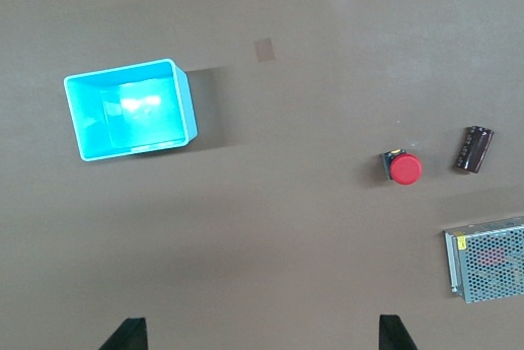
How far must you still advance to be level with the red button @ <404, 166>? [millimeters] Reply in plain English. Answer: The along-axis distance from the fingertips to the red button @ <404, 166> works out to 322 millimeters.
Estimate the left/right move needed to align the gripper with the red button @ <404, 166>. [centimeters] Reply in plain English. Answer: The left/right displacement of the red button @ <404, 166> relative to the tool tip is 15.0 centimeters to the right.
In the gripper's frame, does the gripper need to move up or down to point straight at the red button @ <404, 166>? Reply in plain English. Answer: To aim directly at the red button @ <404, 166>, the end effector must shift, in its own frame, up.
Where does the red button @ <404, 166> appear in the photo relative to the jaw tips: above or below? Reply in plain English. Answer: The red button @ <404, 166> appears above the jaw tips in the photo.
